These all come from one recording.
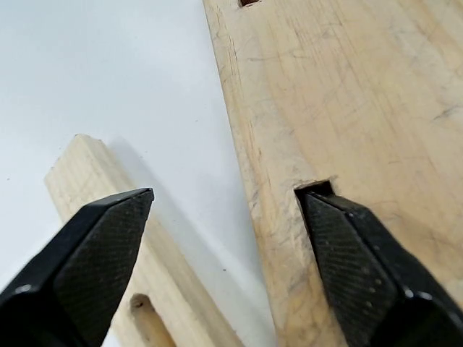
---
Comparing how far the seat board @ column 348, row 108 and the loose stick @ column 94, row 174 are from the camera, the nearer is the seat board.
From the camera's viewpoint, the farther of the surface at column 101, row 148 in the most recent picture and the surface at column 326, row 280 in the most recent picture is the surface at column 101, row 148 in the most recent picture.
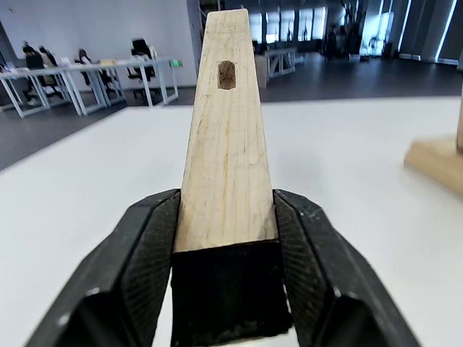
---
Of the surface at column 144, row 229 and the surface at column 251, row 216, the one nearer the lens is the surface at column 144, row 229.
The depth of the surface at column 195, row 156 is eleven centimetres.
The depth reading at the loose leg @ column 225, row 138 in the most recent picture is eleven centimetres.
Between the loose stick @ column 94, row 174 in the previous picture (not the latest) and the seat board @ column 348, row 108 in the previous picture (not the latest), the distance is fourteen centimetres.
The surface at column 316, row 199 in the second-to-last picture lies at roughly nine centimetres from the camera.
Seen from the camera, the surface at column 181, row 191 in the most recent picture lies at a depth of ten centimetres.
